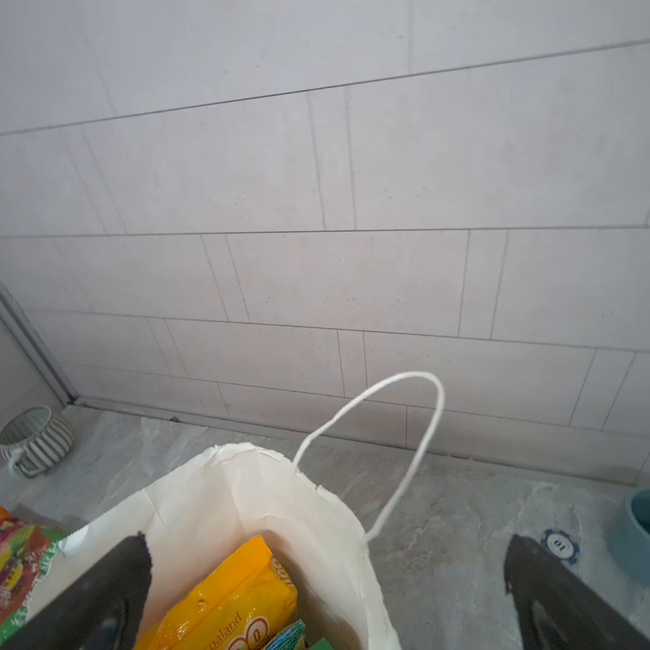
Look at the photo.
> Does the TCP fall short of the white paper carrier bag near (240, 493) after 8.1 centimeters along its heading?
Yes.
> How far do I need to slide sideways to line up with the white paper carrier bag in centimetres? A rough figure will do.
7 centimeters left.
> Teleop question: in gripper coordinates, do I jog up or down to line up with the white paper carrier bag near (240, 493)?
Down.
